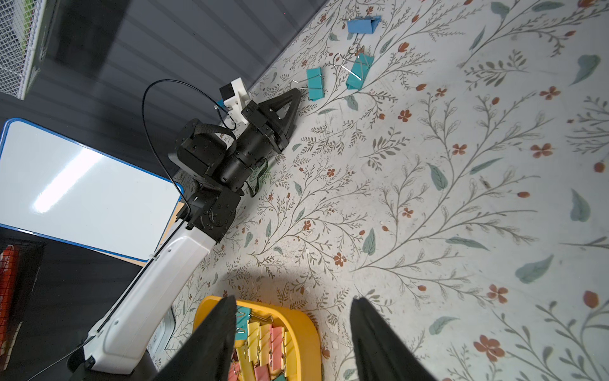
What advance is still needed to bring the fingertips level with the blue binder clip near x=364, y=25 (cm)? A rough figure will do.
Looks like 37 cm.
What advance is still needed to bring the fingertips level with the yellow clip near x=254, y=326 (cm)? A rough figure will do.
Looks like 16 cm.
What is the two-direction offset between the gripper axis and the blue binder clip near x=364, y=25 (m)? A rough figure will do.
It's 0.11 m right and 0.15 m up.
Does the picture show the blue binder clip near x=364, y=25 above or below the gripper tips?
In the picture, the blue binder clip near x=364, y=25 is above the gripper tips.
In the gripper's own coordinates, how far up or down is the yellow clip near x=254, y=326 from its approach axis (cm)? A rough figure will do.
Go 27 cm down.
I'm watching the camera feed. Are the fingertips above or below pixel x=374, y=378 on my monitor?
The fingertips appear above pixel x=374, y=378 in the frame.
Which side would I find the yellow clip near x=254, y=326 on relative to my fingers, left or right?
Easy: left.
